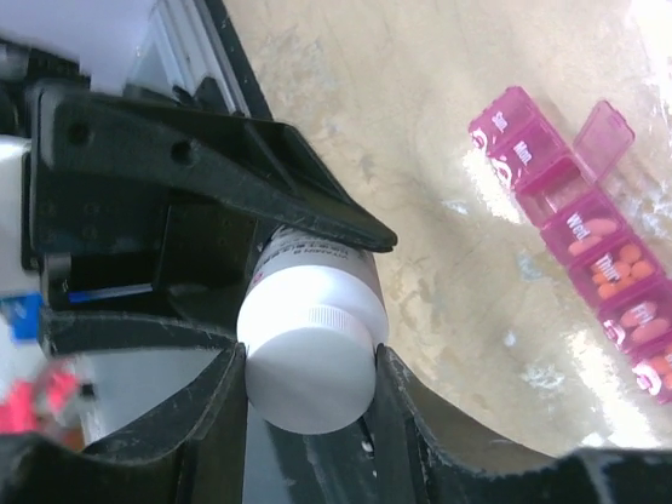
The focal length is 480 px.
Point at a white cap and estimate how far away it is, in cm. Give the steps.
Pixel: (311, 354)
Edges: (301, 307), (317, 433)
Span in the image = sqrt((317 - 301)**2 + (433 - 307)**2) = 127 px
True span ~ 3.8 cm
Depth = focal length * true span / span in the image = 480 * 3.8 / 127 = 14.4 cm
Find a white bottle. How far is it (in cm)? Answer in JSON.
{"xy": [311, 320], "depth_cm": 13.5}
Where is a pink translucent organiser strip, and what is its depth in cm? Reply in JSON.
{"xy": [644, 314], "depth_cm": 24.6}
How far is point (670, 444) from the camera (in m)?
0.253
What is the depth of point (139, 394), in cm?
67.1
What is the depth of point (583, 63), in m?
0.285
